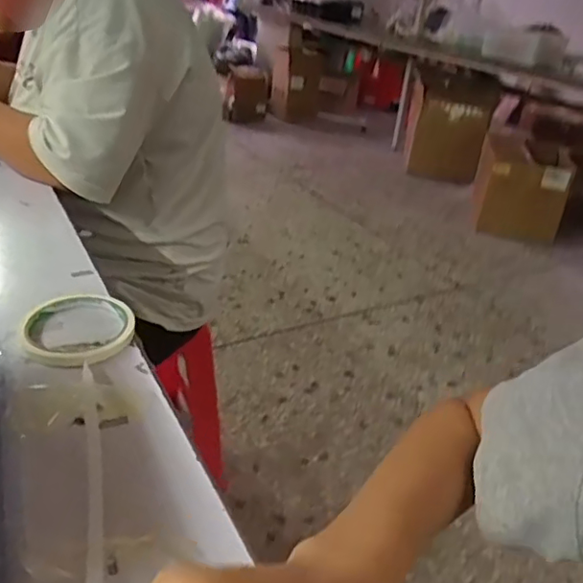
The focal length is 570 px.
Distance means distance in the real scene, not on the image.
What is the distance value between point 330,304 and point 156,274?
3.568 ft

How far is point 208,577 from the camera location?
18.5cm

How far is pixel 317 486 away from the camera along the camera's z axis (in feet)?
4.199

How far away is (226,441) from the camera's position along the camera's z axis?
1403 mm

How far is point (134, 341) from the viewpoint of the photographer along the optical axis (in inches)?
18.25

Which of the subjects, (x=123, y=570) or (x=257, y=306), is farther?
(x=257, y=306)

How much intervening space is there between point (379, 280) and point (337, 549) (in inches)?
72.16

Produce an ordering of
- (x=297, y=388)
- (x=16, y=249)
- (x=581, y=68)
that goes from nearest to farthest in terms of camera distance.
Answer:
(x=16, y=249) → (x=297, y=388) → (x=581, y=68)

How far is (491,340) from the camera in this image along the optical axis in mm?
1813

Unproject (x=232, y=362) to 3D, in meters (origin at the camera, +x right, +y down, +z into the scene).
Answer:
(-0.168, 0.204, 1.627)

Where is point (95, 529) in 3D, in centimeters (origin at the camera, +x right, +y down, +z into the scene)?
(-10.8, 13.2, 31.5)

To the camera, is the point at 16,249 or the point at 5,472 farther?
the point at 16,249

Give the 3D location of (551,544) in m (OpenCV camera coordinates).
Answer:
(0.129, 0.125, 0.282)

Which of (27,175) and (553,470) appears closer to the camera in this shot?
(553,470)

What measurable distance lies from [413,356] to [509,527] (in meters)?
1.443

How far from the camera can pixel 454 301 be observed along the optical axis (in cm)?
204.8

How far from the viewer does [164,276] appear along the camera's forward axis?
87.2 cm

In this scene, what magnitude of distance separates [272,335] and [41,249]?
118.7 centimetres

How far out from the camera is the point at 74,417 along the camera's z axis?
1.271 ft

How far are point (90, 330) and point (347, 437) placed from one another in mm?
1046

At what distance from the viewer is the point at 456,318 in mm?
1936

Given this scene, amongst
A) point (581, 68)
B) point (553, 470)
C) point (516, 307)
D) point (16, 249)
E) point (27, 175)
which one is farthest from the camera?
point (581, 68)

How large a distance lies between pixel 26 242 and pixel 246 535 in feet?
2.677
